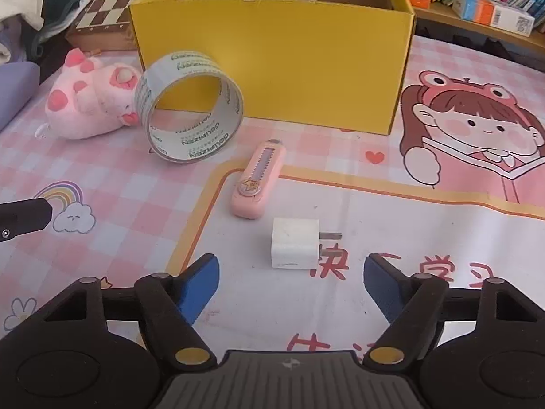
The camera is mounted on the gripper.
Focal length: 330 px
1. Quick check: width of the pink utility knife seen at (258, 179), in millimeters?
~25 mm.
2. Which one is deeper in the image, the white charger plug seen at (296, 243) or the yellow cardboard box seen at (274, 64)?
The yellow cardboard box.
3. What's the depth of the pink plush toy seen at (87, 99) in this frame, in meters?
~0.255 m.
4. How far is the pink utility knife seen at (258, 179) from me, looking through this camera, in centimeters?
~23.9 cm.
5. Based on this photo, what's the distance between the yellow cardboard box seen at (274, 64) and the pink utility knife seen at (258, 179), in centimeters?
~9.8 cm.
